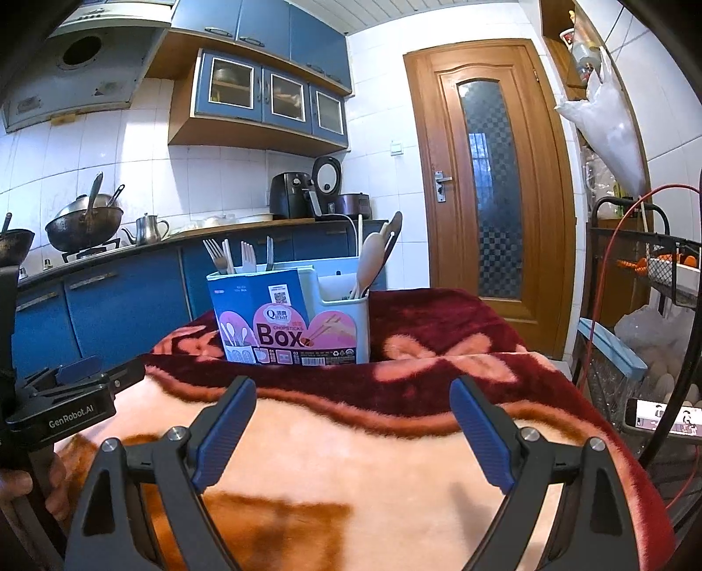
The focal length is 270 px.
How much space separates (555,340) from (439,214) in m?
0.988

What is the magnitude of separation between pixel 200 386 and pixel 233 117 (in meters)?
1.172

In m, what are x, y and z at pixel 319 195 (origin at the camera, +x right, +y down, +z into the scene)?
(-0.196, -0.667, 1.542)

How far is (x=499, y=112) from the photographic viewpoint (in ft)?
3.354

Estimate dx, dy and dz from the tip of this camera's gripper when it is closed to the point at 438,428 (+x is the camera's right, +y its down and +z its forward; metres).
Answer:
(0.063, 0.054, 0.047)

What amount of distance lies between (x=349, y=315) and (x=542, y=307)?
4.584 ft

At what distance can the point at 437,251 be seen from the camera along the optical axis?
1.469 m

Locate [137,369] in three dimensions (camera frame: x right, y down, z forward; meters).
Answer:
(-0.169, 0.051, 0.157)

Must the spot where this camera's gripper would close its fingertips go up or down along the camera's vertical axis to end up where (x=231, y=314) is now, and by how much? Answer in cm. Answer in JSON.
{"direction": "up", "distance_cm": 2.5}

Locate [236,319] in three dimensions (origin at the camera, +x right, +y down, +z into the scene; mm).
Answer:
(-132, 16, 288)

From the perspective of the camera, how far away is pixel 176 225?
1044 millimetres

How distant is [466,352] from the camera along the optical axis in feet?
1.022

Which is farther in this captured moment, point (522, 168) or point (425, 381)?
point (522, 168)

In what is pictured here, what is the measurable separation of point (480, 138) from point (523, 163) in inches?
10.61

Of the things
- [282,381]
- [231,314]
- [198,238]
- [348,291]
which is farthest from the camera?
[198,238]

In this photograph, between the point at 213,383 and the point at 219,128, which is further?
the point at 219,128

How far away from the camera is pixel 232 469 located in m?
0.146

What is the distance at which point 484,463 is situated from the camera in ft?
0.237

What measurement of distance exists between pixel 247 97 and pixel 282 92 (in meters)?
0.260

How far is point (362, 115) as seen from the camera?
147.1 cm

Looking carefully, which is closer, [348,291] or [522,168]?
[348,291]

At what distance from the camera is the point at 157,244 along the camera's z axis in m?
0.580

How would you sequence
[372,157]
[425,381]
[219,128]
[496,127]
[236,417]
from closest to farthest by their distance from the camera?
[236,417], [425,381], [219,128], [496,127], [372,157]

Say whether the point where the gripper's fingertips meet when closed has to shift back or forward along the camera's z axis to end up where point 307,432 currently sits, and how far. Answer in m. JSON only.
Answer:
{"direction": "forward", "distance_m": 0.057}

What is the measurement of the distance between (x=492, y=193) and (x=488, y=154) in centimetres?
21.9

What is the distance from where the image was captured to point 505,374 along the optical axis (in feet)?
0.740

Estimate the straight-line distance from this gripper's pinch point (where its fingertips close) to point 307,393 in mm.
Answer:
126
